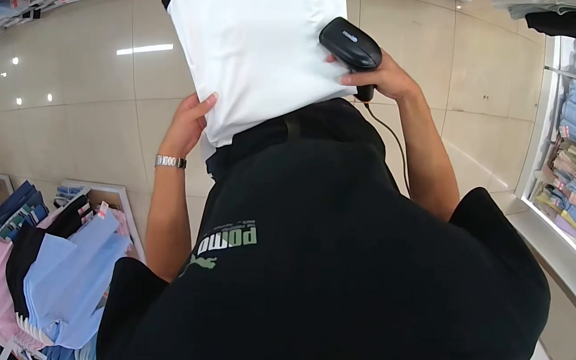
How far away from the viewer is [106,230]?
110.3cm

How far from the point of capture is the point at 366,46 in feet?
1.196

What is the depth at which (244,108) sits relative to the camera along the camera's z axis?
46.2 centimetres

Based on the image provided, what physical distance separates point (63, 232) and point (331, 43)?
1271 millimetres

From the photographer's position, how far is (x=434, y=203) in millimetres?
405

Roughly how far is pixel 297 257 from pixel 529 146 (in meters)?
2.043

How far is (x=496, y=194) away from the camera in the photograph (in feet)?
4.847

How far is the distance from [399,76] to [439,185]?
0.192 meters

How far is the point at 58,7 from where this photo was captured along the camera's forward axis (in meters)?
0.795

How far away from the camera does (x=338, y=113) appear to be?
0.550 m

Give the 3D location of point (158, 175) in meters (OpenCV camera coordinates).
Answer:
(-0.226, -0.003, 0.439)

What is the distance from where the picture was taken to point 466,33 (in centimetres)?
109.2

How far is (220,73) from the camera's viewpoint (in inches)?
16.30

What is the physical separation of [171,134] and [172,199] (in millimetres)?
112

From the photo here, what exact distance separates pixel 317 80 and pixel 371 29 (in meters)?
0.952

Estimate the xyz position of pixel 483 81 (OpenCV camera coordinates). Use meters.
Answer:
(1.161, -0.535, 1.216)

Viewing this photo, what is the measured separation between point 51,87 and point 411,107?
1817 millimetres

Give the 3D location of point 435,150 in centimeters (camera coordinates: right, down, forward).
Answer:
(24.5, -4.4, 40.4)
